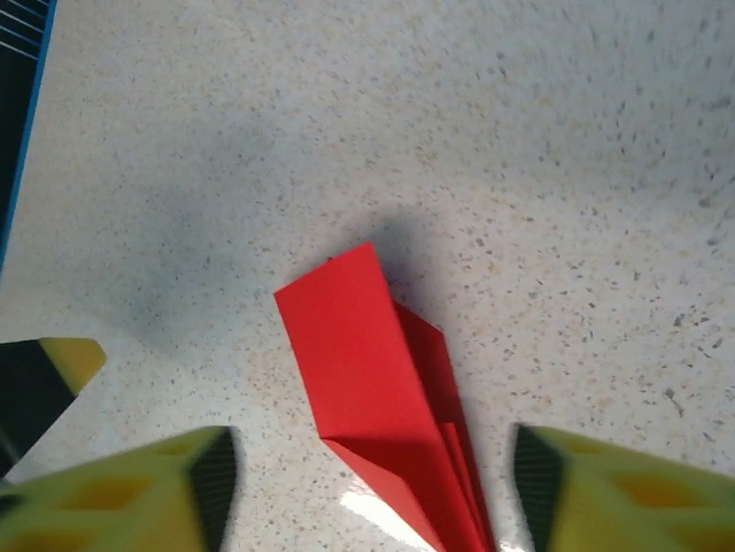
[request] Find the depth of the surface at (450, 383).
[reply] 24.4 centimetres.
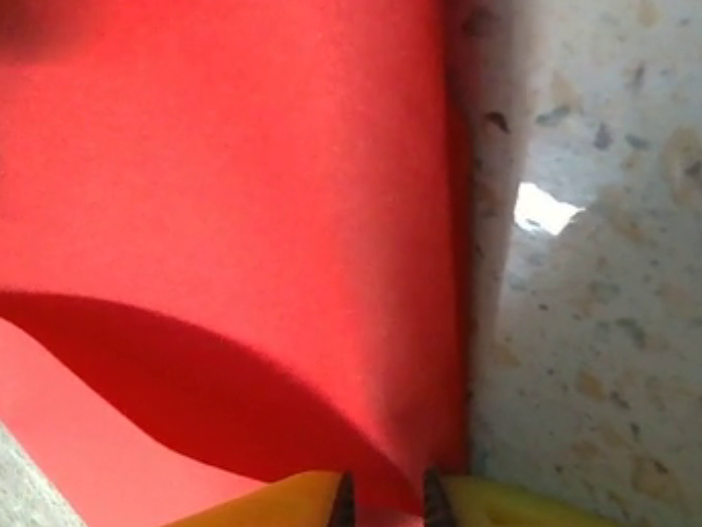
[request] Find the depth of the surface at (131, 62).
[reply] 8.9 centimetres.
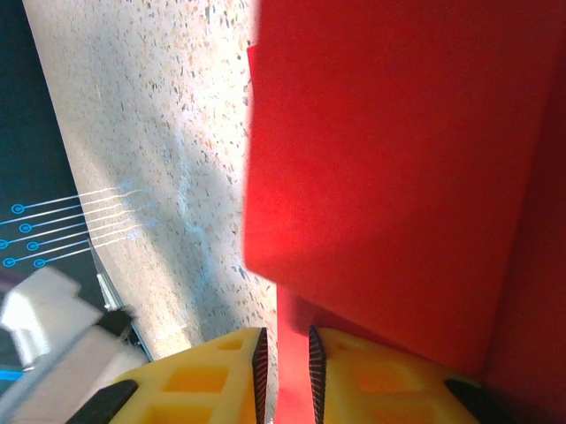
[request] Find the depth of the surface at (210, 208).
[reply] 13.8 centimetres.
